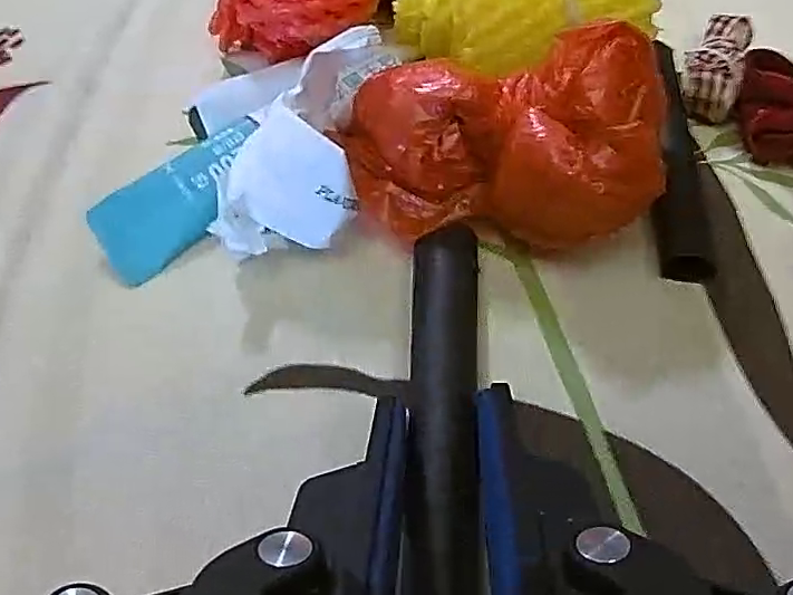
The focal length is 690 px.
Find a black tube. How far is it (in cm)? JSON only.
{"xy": [441, 552], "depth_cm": 10.9}
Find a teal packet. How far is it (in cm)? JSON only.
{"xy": [150, 219], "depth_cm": 15.7}
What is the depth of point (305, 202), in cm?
14.6
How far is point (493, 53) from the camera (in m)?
0.18
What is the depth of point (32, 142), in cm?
19.0
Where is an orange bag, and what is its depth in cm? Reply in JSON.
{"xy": [552, 154], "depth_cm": 14.0}
